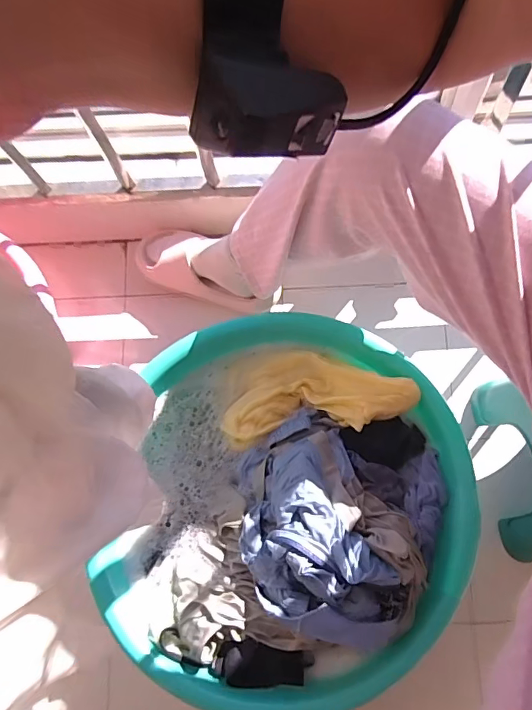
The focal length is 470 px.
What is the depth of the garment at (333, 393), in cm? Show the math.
Edges: (220, 421), (420, 389)
Actual size ≈ 29.5 cm
Apparent size = sqrt((420 - 220)^2 + (421 - 389)^2) = 203 px
Depth = focal length * actual size / apparent size = 470 * 29.5 / 203 = 68.3 cm
